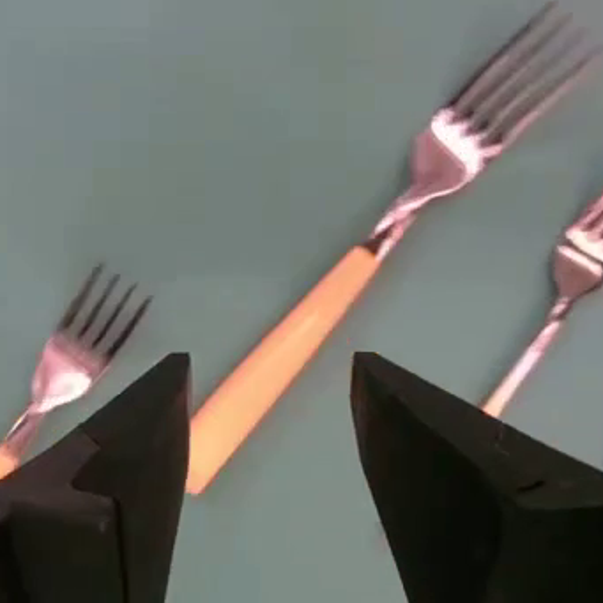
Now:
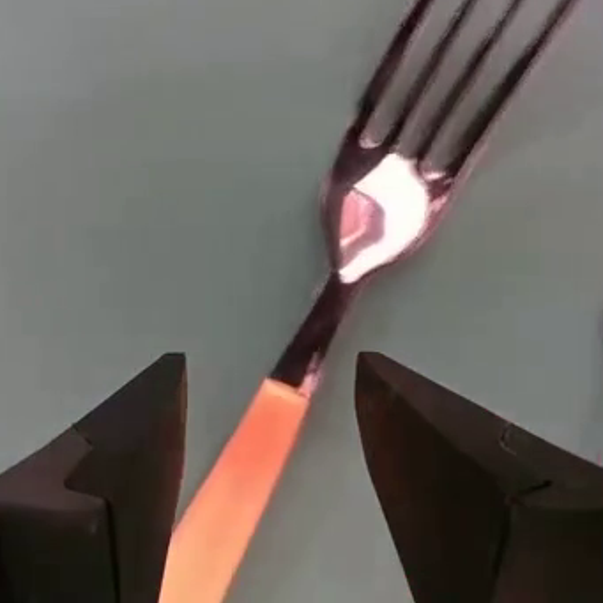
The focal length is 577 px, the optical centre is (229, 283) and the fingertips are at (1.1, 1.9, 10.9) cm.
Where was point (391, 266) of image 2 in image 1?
[445, 197]
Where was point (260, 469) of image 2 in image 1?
[332, 303]
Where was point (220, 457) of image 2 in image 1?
[304, 298]
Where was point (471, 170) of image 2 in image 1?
[507, 147]
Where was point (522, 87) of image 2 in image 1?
[544, 106]
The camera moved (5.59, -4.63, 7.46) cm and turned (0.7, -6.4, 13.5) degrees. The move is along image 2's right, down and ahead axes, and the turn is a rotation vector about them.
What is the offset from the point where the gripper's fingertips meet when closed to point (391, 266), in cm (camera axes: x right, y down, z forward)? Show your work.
Match in image 1: (445, 197)
Lens distortion: small
Corrected for the turn = (445, 197) rotated by (-0.7, 6.4, -13.5) degrees = (494, 142)
Parallax in y = 142 - 266 = -124 px
Pixels from centre = 142 - 283 = -141 px
Depth = (focal length * move down - pixels from centre * move ahead) / parallax = (577 * (-4.63) - (-141) * 7.46) / (-124) = (-2671.51 - (-1051.86)) / (-124) = -1619.65 / (-124) = 13.1 cm
Right of the camera = (x - centre x) * depth / focal length = (391 - 229) * 13.1 / 577 = 3.7 cm
Down from the camera = (y - centre y) * depth / focal length = (266 - 283) * 13.1 / 577 = -0.4 cm
Offset = (right, down, depth) - fingertips = (3.7, -0.4, 13.1) - (1.1, 1.9, 10.9) = (2.6, -2.3, 2.2) cm
Between the fingers? no
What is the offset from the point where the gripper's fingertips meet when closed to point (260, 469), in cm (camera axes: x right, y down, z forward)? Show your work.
Match in image 1: (332, 303)
Lens distortion: small
Corrected for the turn = (332, 303) rotated by (-0.7, 6.4, -13.5) degrees = (402, 278)
Parallax in y = 278 - 469 = -191 px
Pixels from centre = 278 - 283 = -5 px
Depth = (focal length * move down - pixels from centre * move ahead) / parallax = (577 * (-4.63) - (-5) * 7.46) / (-191) = (-2671.51 - (-37.3)) / (-191) = -2634.21 / (-191) = 13.8 cm
Right of the camera = (x - centre x) * depth / focal length = (260 - 229) * 13.8 / 577 = 0.7 cm
Down from the camera = (y - centre y) * depth / focal length = (469 - 283) * 13.8 / 577 = 4.4 cm
Offset = (right, down, depth) - fingertips = (0.7, 4.4, 13.8) - (1.1, 1.9, 10.9) = (-0.4, 2.5, 2.9) cm
Between the fingers? no
